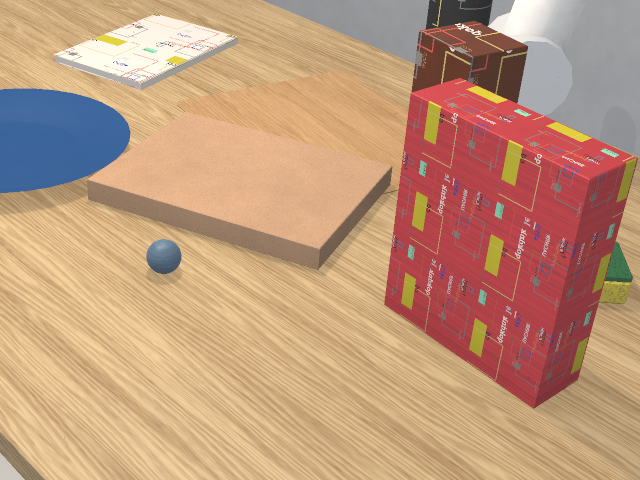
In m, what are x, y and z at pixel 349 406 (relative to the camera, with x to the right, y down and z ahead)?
(0.023, 0.128, 0.738)

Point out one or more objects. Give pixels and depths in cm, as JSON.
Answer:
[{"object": "box", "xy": [504, 235], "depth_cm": 71.6}, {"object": "ball", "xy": [163, 256], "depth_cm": 85.3}]

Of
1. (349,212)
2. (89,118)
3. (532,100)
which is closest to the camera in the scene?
(349,212)

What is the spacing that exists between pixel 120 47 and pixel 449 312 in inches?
28.15

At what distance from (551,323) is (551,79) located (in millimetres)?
380

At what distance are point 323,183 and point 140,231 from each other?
19.2cm

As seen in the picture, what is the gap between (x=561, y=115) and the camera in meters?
1.516

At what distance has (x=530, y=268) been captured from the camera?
706 mm

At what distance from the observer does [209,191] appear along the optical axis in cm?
95.5

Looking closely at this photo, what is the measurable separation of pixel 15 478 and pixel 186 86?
95.5 cm

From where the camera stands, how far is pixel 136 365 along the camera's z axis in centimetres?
76.2

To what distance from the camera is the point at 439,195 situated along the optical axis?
757 millimetres

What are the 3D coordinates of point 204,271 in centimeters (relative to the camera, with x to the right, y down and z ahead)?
(-10.6, 2.9, 88.0)

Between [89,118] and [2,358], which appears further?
[89,118]

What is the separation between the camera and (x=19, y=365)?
75.3 cm

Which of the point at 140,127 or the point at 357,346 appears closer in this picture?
the point at 357,346

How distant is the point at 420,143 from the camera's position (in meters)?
0.755

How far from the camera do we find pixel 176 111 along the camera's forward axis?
1.168m
